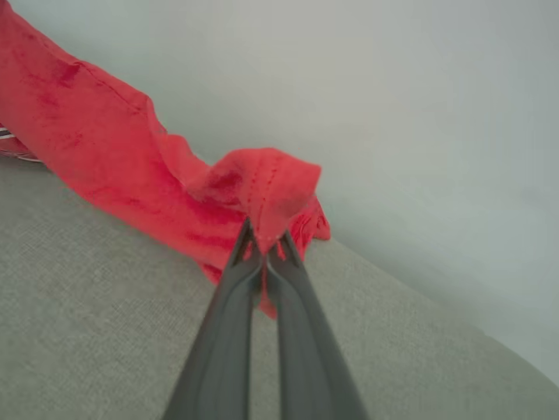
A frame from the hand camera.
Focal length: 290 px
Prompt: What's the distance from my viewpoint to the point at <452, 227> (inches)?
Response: 14.4 inches

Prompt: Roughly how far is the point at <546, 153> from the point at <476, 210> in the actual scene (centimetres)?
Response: 8.9 centimetres

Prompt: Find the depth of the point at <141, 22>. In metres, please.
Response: 0.353 metres

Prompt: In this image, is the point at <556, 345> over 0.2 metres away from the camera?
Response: yes

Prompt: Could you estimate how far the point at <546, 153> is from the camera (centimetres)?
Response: 27.0 centimetres

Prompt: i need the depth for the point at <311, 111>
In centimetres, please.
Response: 33.9 centimetres

